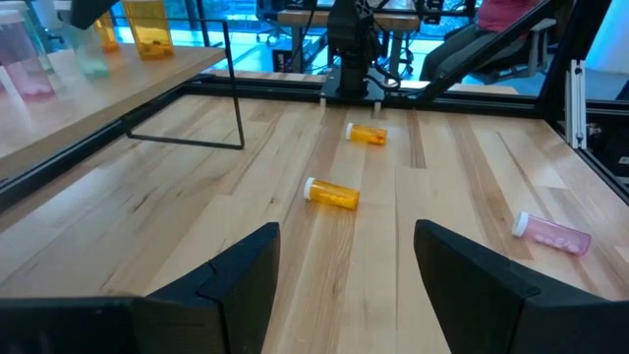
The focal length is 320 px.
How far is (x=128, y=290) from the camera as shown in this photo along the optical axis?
27.8 centimetres

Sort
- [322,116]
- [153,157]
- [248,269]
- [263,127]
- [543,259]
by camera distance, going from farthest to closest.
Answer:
[322,116] > [263,127] > [153,157] > [543,259] > [248,269]

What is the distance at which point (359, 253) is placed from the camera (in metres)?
0.317

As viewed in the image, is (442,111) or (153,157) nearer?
(153,157)

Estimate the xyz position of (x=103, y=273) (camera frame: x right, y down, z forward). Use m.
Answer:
(-0.199, 0.087, 0.293)

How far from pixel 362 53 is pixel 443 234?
0.558m

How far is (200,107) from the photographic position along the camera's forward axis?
0.628m

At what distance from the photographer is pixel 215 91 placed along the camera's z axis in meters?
0.680

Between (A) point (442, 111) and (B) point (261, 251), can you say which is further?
(A) point (442, 111)

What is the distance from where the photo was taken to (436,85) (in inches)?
23.68

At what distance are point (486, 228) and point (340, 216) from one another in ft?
0.524

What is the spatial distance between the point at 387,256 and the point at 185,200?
0.246 meters

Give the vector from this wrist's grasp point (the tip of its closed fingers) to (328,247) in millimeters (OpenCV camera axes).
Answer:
(1, 49, 214)

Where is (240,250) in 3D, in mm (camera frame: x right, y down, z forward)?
(-20, 18, 81)

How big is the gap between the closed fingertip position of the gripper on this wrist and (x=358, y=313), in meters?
0.179

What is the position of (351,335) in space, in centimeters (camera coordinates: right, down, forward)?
(2.6, 12.1, 24.6)

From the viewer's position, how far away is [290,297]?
0.900ft

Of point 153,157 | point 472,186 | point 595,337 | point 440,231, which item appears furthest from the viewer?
point 153,157

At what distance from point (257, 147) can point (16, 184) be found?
30.4 cm

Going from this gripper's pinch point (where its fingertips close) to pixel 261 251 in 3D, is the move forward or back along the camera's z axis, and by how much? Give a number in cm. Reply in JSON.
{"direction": "back", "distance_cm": 2.8}

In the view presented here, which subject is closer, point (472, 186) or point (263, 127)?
point (472, 186)

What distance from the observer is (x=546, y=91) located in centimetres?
56.5

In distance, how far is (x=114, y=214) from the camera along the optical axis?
1.188ft

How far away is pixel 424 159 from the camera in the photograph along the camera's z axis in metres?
0.466

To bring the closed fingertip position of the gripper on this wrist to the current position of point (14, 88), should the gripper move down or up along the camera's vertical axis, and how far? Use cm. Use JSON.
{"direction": "up", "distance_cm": 10.0}

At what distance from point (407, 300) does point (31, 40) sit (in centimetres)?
37.1

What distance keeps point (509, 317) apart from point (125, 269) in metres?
0.326
